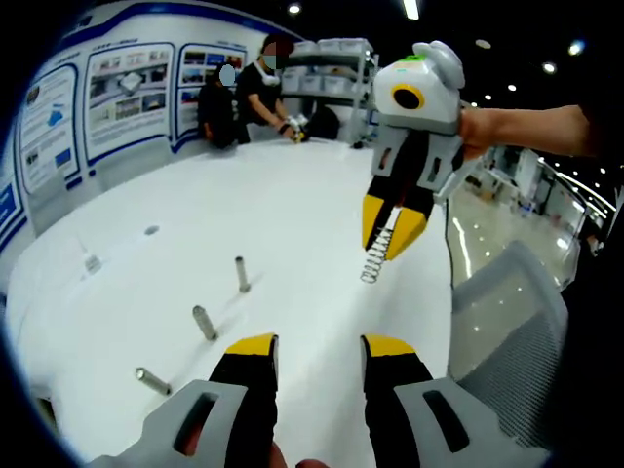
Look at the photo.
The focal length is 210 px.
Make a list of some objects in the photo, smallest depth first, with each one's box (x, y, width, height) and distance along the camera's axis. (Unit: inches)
1. metal cylindrical pin: [192, 305, 25, 35]; 7.0 in
2. metal cylindrical pin: [235, 256, 16, 36]; 10.6 in
3. white storage bin: [324, 76, 28, 19]; 75.6 in
4. white storage bin: [301, 75, 21, 18]; 80.6 in
5. white storage bin: [282, 72, 19, 21]; 83.2 in

